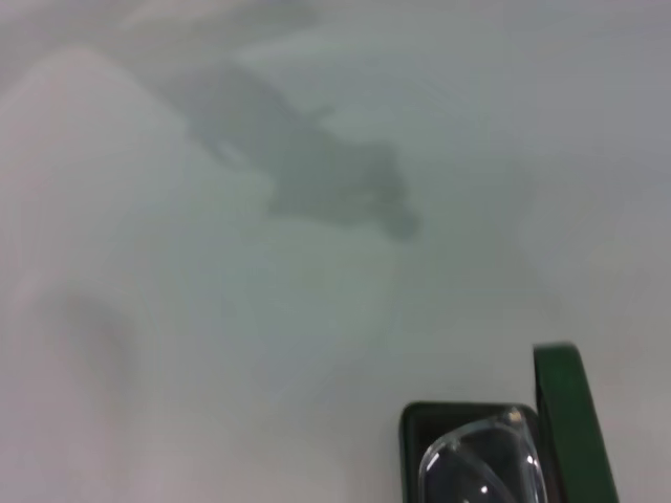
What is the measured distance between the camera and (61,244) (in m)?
0.354

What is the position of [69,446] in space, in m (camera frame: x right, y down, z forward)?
(-0.124, 0.088, 0.290)

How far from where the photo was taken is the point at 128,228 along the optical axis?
363mm

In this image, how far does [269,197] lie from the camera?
1.254 ft

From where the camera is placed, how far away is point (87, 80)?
0.432 metres

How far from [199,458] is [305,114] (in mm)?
234

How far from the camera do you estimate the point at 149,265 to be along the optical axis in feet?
1.146

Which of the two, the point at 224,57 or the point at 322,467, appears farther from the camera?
the point at 224,57

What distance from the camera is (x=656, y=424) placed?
0.314 metres

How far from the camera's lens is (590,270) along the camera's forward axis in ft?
1.201

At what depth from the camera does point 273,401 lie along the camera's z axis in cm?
30.9

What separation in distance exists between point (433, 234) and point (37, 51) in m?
0.304

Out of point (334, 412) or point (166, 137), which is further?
point (166, 137)

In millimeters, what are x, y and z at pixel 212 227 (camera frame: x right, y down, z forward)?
(-75, -15, 367)

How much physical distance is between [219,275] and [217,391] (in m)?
0.068

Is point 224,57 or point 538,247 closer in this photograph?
point 538,247

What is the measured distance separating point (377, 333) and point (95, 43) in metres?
0.297
